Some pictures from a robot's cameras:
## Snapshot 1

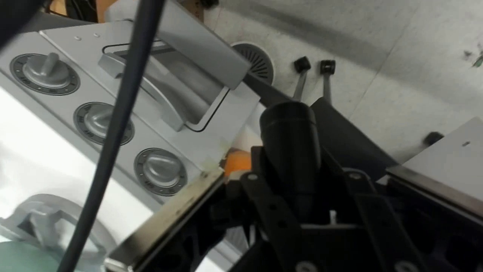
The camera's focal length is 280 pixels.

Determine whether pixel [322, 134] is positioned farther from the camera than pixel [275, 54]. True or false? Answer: False.
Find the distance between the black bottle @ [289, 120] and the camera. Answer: The camera is 14.7 centimetres from the black bottle @ [289, 120].
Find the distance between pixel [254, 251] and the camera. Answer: Its depth is about 8.6 centimetres.
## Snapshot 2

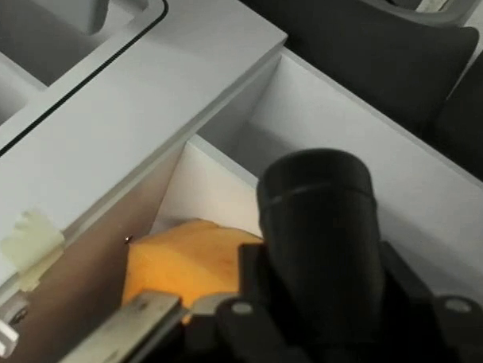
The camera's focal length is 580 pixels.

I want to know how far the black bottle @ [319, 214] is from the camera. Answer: Maybe 14.6 centimetres.
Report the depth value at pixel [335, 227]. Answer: 14.4 centimetres.
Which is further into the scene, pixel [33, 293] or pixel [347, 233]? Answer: My answer is pixel [33, 293].
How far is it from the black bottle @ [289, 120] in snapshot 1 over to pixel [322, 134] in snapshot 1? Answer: approx 50.6 centimetres
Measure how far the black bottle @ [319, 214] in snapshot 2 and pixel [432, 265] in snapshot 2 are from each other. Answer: It comes to 28.5 centimetres.
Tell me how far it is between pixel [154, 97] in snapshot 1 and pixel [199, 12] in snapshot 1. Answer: Best guess: 75.9 centimetres.
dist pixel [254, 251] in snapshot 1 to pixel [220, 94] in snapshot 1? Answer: Close to 41.8 centimetres.
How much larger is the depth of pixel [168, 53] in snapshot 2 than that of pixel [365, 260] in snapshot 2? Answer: 19.6 centimetres behind.
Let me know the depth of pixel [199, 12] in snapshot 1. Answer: Roughly 98.7 centimetres from the viewpoint.
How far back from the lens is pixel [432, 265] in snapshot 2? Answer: Pixel [432, 265] in snapshot 2 sits about 40.4 centimetres away.
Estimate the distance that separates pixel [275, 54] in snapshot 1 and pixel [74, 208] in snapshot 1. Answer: ~91.8 centimetres
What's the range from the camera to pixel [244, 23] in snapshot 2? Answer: About 38.2 centimetres.
